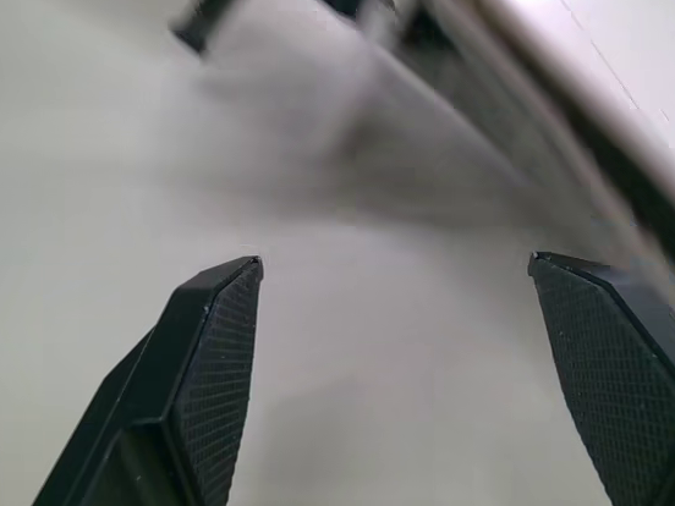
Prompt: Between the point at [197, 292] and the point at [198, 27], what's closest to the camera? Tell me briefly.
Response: The point at [197, 292], I think.

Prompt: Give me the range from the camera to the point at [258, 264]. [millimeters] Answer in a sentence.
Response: Its depth is about 99 mm.

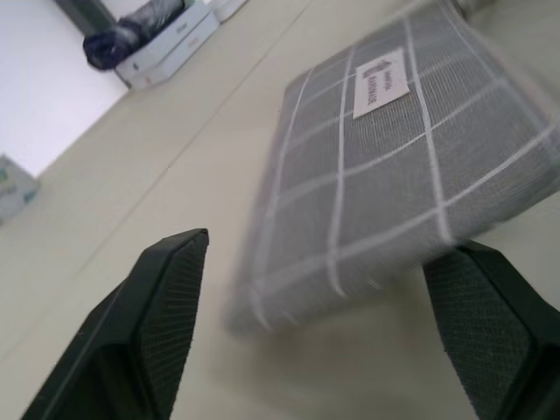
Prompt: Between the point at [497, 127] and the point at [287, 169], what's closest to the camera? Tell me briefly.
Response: The point at [497, 127], I think.

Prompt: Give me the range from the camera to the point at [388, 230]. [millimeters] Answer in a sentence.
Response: Its depth is about 91 mm.

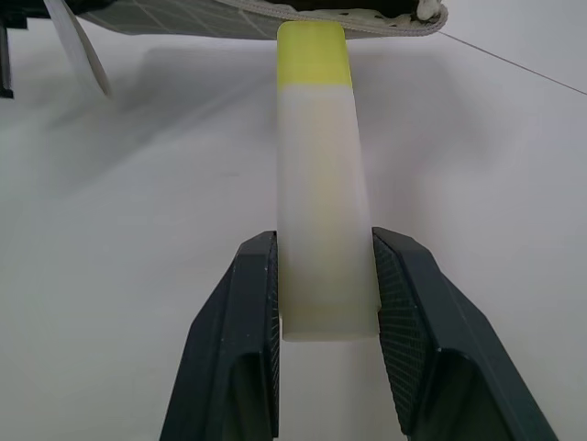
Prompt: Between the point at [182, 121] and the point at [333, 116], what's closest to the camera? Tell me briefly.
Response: The point at [333, 116], I think.

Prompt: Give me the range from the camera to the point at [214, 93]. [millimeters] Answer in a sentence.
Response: Its depth is about 227 mm.

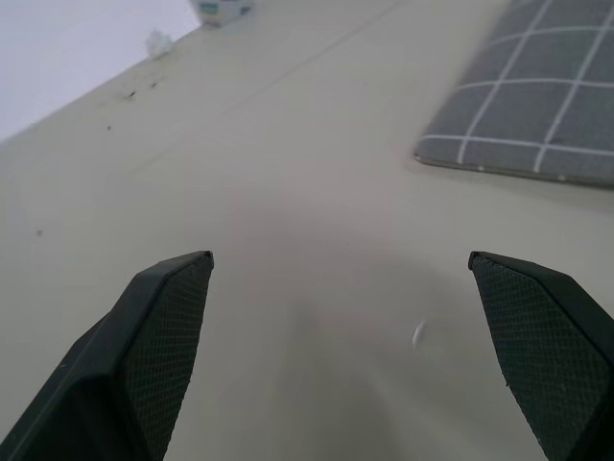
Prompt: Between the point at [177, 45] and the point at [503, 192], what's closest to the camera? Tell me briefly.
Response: The point at [503, 192], I think.

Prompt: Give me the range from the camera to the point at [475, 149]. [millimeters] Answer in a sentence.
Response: Its depth is about 179 mm.

